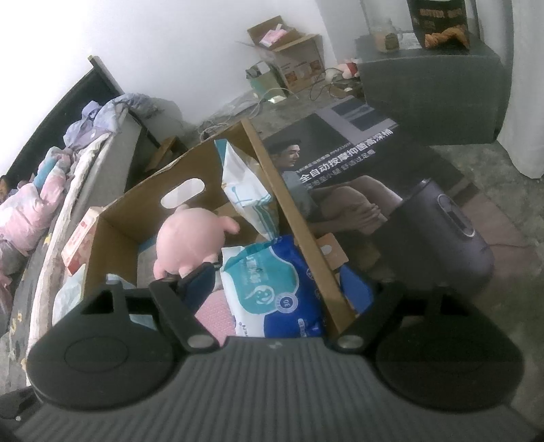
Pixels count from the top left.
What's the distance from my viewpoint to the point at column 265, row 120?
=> Somewhere near 1.5 m.
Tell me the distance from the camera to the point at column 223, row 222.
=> It's 0.3 m away.
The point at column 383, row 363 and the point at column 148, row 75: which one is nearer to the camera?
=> The point at column 383, row 363 is in front.
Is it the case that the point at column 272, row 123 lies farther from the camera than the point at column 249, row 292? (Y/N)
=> Y.
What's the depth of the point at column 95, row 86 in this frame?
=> The point at column 95, row 86 sits about 1.3 m away.
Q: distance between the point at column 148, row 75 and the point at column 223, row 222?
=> About 1.7 m, straight-line.
